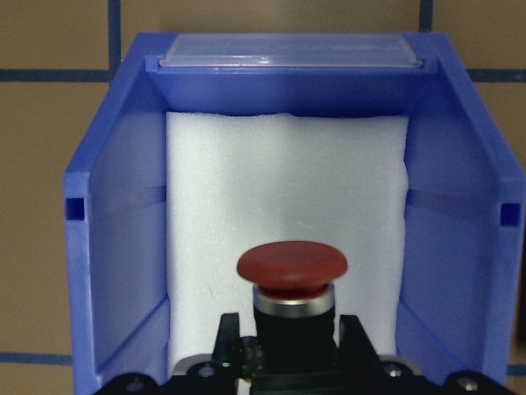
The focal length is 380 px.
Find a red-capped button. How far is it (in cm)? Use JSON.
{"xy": [288, 269], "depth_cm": 12.5}
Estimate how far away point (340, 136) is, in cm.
26.7
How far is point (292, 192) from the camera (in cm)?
27.2
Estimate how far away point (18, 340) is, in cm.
32.1
